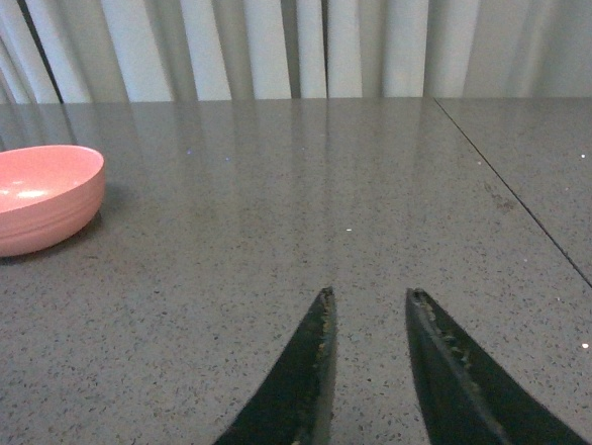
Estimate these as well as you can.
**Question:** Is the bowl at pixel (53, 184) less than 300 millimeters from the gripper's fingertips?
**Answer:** No

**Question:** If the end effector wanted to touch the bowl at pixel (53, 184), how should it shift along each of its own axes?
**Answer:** Left 271 millimeters; down 105 millimeters; forward 268 millimeters

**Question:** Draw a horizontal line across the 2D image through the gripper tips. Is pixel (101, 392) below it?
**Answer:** Yes

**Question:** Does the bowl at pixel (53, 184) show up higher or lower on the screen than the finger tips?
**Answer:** Higher

